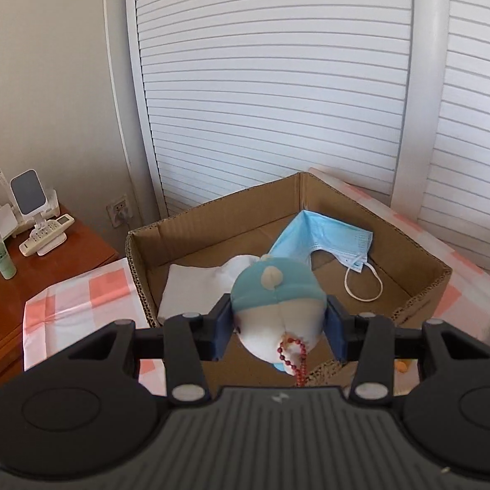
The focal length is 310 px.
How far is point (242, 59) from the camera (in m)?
0.556
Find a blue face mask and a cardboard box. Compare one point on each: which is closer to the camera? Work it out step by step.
Blue face mask: pixel (310, 232), depth ~ 36.4 cm
Cardboard box: pixel (242, 223), depth ~ 40.9 cm
Depths: 36.4 < 40.9
Closer to the camera: blue face mask
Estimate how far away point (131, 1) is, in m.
0.612
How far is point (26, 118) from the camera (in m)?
0.560
